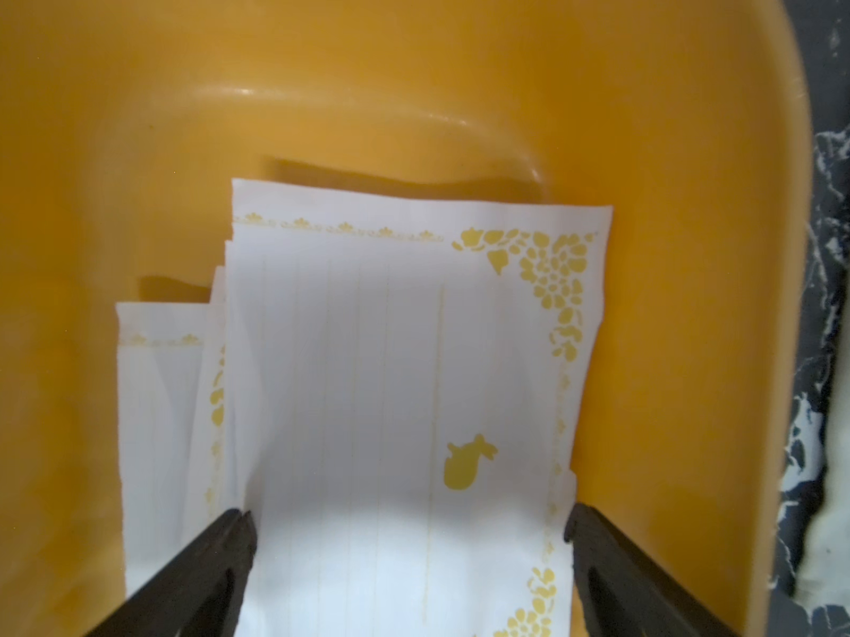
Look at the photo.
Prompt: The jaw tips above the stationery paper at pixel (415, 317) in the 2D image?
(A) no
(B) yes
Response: A

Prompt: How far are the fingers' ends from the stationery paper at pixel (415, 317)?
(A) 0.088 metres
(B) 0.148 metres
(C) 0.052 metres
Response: C

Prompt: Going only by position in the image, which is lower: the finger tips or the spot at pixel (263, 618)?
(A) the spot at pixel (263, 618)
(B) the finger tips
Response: A

